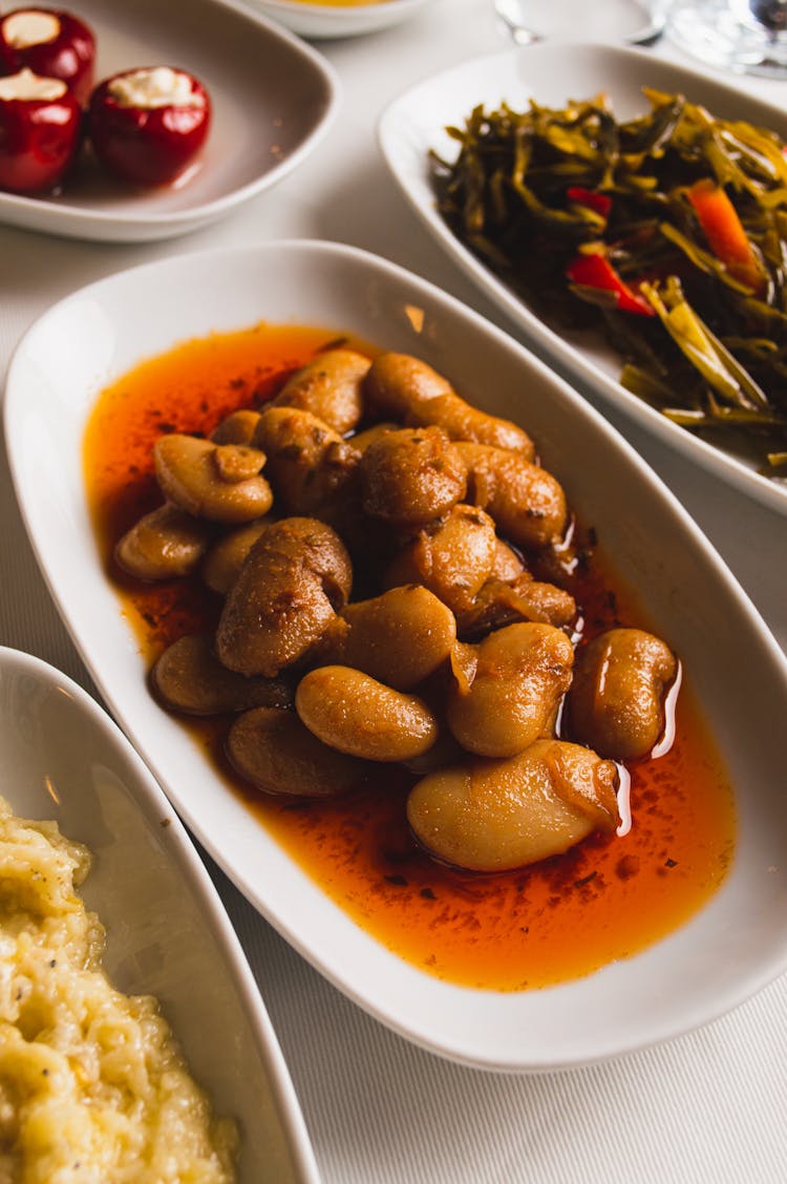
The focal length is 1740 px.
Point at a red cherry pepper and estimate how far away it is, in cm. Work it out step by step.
Position in the image: (148, 125)
Edge pixels: (93, 146), (210, 101)
Size in pixels = sqrt((210 - 93)^2 + (146 - 101)^2) = 125 px
Physical size ≈ 2.8 cm
Depth = focal length * physical size / size in pixels = 1740 * 2.8 / 125 = 39.0 cm
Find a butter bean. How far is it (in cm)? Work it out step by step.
Position in the image: (514, 806)
Edge pixels: (412, 828), (616, 785)
Size in pixels = sqrt((616 - 412)^2 + (828 - 785)^2) = 208 px
Physical size ≈ 3.4 cm
Depth = focal length * physical size / size in pixels = 1740 * 3.4 / 208 = 28.4 cm
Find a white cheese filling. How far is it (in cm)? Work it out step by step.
Position in the image: (155, 89)
Edge pixels: (109, 86), (201, 94)
Size in pixels = sqrt((201 - 109)^2 + (94 - 86)^2) = 92 px
Physical size ≈ 2.1 cm
Depth = focal length * physical size / size in pixels = 1740 * 2.1 / 92 = 39.7 cm
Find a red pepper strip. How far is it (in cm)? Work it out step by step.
Position in the image: (725, 232)
Edge pixels: (697, 182), (759, 293)
Size in pixels = sqrt((759 - 697)^2 + (293 - 182)^2) = 127 px
Physical size ≈ 2.8 cm
Depth = focal length * physical size / size in pixels = 1740 * 2.8 / 127 = 38.4 cm
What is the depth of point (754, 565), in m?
0.338
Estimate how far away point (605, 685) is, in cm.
29.8
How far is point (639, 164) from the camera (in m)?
0.395
